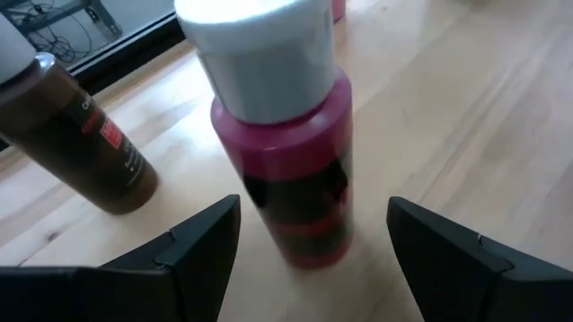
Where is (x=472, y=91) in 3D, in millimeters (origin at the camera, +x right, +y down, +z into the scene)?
(113, -42, 174)

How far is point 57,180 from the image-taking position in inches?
7.25

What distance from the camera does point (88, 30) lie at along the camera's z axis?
8.193 feet

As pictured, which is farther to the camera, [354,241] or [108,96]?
[108,96]

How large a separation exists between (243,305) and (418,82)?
0.548ft

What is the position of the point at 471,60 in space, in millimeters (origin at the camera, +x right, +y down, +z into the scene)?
(124, -67, 193)

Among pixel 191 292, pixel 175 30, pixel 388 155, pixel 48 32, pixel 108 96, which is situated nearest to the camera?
pixel 191 292

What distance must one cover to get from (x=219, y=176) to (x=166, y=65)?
0.485 ft

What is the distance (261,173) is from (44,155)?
0.106m

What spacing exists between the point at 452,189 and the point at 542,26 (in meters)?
0.167

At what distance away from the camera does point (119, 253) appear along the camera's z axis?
0.142 metres

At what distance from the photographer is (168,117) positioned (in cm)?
20.9

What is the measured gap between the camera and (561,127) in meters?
0.146

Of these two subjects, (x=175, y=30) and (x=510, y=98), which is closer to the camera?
(x=510, y=98)

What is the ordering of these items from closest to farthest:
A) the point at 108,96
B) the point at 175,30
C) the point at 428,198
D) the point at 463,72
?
the point at 428,198 < the point at 463,72 < the point at 108,96 < the point at 175,30

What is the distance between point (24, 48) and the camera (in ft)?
0.358

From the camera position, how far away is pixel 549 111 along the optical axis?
154mm

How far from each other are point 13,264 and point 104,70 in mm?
161

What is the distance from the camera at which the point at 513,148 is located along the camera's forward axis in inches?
5.64

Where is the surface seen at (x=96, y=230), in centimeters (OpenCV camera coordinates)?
(-10.1, 3.7, 15.3)

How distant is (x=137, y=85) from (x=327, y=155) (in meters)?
0.229

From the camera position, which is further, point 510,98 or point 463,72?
point 463,72

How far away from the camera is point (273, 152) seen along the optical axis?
0.066m
